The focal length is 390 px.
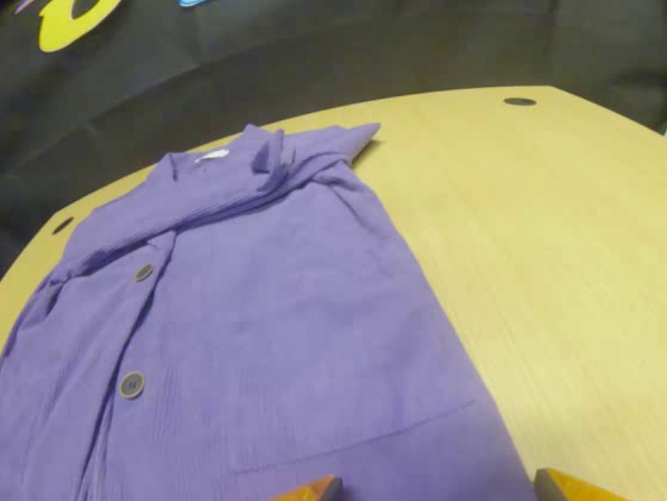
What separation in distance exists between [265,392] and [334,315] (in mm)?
65

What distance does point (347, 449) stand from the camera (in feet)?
0.490

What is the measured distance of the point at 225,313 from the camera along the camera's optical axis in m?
0.256

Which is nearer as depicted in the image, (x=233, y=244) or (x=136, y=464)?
(x=136, y=464)

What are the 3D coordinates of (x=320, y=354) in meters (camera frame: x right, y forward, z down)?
(-0.008, 0.202, 0.063)

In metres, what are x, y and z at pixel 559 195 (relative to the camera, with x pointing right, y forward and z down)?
(0.189, 0.287, -0.062)

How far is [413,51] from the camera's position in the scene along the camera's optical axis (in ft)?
2.035

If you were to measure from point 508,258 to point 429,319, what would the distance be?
0.081 m

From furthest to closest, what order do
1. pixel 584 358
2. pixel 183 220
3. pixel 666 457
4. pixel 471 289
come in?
pixel 183 220 → pixel 471 289 → pixel 584 358 → pixel 666 457

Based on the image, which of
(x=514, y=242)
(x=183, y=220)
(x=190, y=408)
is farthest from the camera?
(x=183, y=220)

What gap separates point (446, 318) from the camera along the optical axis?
202mm

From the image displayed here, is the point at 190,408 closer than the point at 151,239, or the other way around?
the point at 190,408

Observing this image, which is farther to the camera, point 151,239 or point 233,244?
point 151,239

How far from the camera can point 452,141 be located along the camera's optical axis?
16.99 inches

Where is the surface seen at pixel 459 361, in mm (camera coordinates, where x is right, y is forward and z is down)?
(62, 174, 62)

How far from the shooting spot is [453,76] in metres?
0.651

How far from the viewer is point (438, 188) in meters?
0.336

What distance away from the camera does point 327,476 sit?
0.427 feet

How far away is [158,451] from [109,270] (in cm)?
27.0

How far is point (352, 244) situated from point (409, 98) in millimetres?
505

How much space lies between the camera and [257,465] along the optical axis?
0.503 ft

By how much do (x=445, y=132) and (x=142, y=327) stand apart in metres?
0.418

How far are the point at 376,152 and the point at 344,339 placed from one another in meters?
0.306
